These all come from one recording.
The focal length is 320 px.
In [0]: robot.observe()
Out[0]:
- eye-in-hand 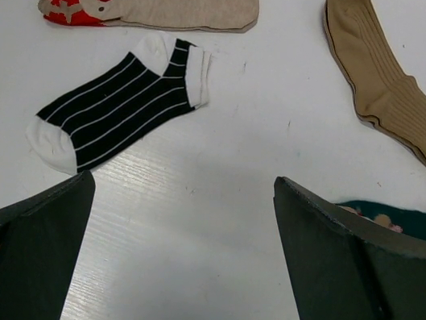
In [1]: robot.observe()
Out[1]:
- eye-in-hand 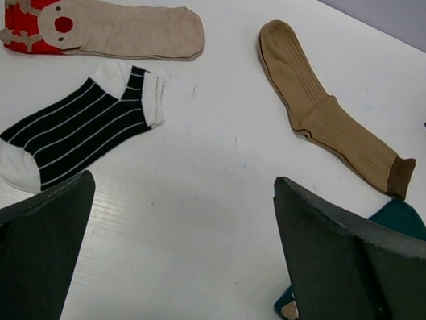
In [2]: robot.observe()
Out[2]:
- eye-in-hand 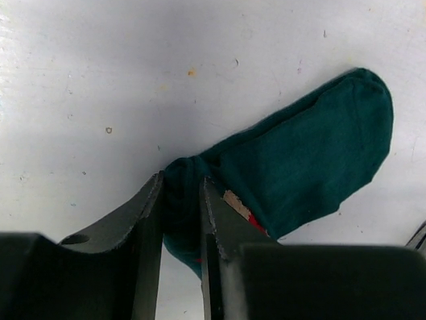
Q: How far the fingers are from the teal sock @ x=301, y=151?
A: About 7.1cm.
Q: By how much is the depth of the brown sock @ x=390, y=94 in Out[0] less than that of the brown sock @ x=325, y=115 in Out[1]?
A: 7.5cm.
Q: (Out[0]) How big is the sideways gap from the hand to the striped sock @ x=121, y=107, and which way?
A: 7.4cm to the left.
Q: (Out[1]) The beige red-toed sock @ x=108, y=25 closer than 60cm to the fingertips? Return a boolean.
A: True
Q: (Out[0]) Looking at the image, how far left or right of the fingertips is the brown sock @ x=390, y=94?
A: 24.1cm to the right.
